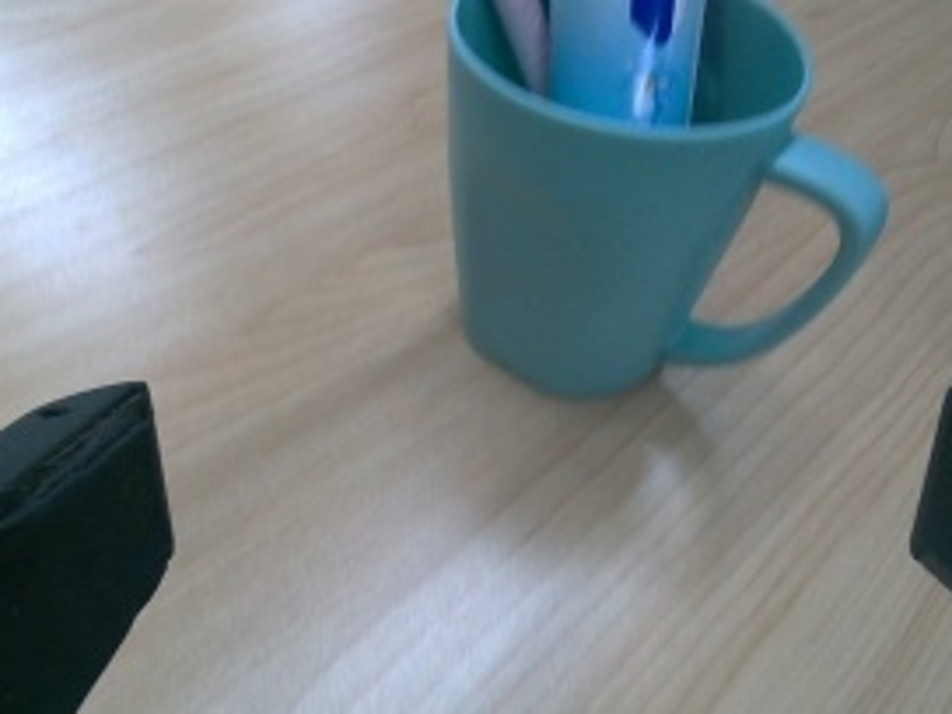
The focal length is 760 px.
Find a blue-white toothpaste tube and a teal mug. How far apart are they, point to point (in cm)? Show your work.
Blue-white toothpaste tube: at (624, 43), depth ≈ 18.0 cm
Teal mug: at (600, 201), depth ≈ 17.4 cm
Difference across the image ≈ 4.0 cm
Depth difference = 18.0 - 17.4 = 0.6 cm
Distance = √(difference across the image² + depth difference²) = √(4.0² + 0.6²) = 4.0 cm
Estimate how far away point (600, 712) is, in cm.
18.7
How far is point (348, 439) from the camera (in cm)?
22.8
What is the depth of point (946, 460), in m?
0.083
